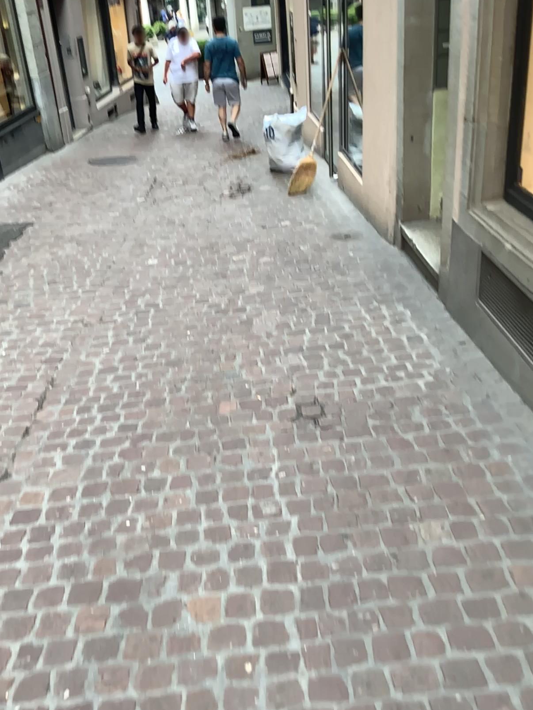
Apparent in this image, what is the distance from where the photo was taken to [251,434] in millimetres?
2861

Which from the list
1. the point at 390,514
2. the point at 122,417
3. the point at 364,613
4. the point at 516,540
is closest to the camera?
the point at 364,613

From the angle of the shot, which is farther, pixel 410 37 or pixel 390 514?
pixel 410 37

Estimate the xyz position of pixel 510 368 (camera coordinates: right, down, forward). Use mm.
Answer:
(1059, 58, 3086)

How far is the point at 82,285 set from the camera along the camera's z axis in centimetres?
466

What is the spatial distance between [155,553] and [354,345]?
64.9 inches

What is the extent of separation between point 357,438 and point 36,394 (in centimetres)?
155

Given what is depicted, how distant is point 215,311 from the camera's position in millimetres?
4063

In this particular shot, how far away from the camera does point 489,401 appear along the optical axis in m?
2.93

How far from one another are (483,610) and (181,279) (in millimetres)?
3175

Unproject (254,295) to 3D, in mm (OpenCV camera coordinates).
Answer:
(-71, -361, 4256)

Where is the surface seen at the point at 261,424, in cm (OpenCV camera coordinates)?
(-2, 29, 292)

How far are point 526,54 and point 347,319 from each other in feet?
5.02

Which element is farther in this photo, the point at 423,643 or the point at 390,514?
the point at 390,514

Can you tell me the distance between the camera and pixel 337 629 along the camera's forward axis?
75.4 inches

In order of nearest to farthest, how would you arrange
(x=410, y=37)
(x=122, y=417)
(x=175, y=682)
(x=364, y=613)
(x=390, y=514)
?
(x=175, y=682) < (x=364, y=613) < (x=390, y=514) < (x=122, y=417) < (x=410, y=37)

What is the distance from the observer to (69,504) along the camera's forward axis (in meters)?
2.54

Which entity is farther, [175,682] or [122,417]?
[122,417]

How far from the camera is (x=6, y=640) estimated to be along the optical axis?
6.54 feet

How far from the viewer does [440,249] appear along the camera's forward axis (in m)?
3.97

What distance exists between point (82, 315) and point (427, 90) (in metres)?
2.58

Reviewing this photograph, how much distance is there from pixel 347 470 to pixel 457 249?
4.99 feet

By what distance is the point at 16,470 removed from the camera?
2766 mm
